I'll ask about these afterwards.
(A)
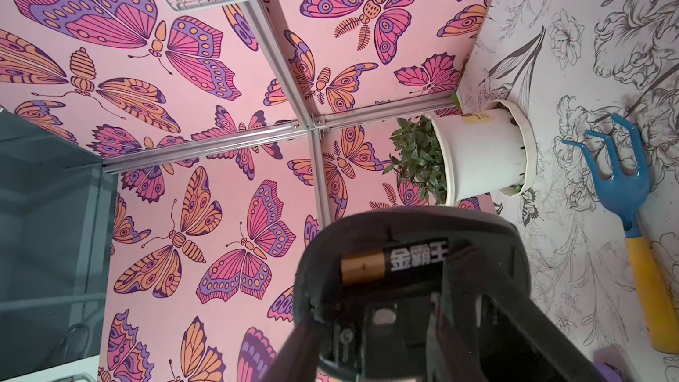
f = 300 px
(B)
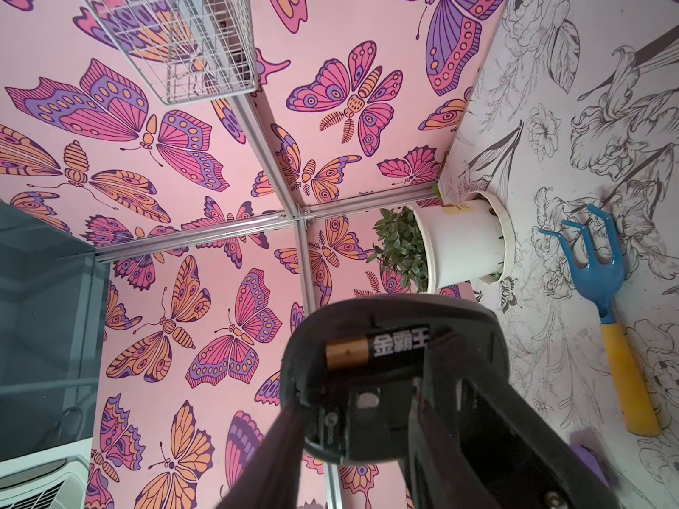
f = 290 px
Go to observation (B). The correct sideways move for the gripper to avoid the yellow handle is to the left.
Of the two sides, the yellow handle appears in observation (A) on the right.
